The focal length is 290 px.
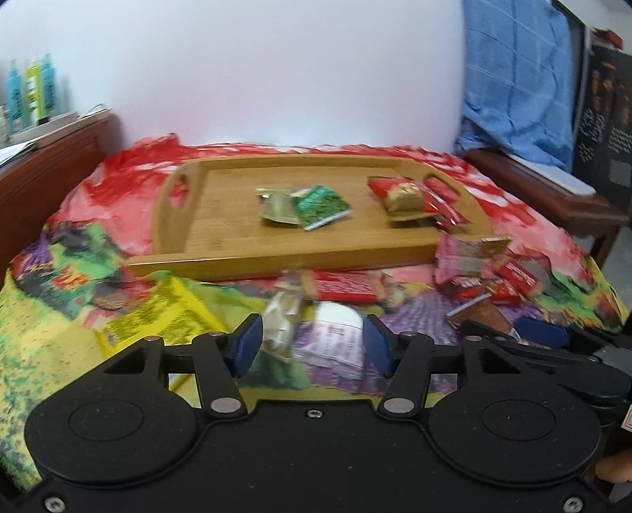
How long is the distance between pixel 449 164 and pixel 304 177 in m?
0.431

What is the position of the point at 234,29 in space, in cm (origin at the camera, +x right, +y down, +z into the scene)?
(-18.2, -50.5, 52.2)

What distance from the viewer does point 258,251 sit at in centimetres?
22.2

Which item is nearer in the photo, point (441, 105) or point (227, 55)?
point (227, 55)

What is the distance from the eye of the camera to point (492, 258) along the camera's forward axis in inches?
11.11

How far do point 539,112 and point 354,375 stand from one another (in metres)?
0.926

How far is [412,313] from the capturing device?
0.702 ft

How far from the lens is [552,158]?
0.678 metres

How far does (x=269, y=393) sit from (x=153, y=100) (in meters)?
0.714

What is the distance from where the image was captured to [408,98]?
0.674 meters

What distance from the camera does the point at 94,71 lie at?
1.588 feet

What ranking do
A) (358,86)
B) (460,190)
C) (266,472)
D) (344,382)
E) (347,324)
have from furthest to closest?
(358,86) > (460,190) > (347,324) > (344,382) > (266,472)

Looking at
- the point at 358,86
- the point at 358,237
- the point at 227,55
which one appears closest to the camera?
the point at 358,237

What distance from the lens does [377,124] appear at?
70.8cm

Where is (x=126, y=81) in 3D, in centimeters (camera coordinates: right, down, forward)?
(-46.2, -41.3, 52.9)

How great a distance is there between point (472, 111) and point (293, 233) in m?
0.659

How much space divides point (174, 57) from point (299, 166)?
46.1 centimetres

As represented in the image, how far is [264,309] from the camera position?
203 millimetres

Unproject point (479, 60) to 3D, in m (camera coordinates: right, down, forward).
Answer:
(0.432, -0.493, 0.561)

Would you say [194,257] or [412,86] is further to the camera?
[412,86]

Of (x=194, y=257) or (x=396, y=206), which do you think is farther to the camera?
(x=396, y=206)

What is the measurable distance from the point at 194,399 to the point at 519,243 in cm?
37.4

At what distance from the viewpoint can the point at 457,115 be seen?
0.712 m
